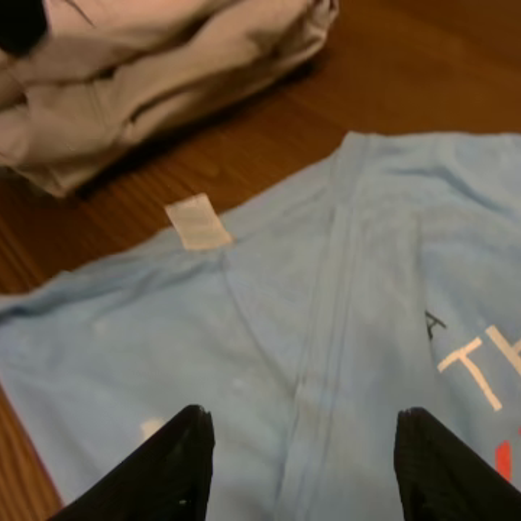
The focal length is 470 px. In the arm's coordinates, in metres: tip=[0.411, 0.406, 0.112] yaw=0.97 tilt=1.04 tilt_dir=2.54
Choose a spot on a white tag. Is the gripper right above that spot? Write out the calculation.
White tag: at (193, 216)
Going straight down, the gripper lands at: (298, 510)
Offset right in the image ≈ -0.066 m
Offset up in the image ≈ 0.157 m
Image right, in the arm's axes = (cos(yaw), sin(yaw)) = (cos(0.97), sin(0.97)) = (0.565, 0.825)
Image up, in the arm's axes = (-sin(yaw), cos(yaw)) = (-0.825, 0.565)
Move = offset right * image right + offset up * image up = -0.066 * (0.565, 0.825) + 0.157 * (-0.825, 0.565) = (-0.167, 0.034) m
New position = tip + move = (0.411, 0.406) + (-0.167, 0.034) = (0.244, 0.440) m
Distance to move = sqrt((-0.167)^2 + 0.034^2) = 0.170 m
Lined up (within 0.02 m)? 0.170 >= 0.02, so no
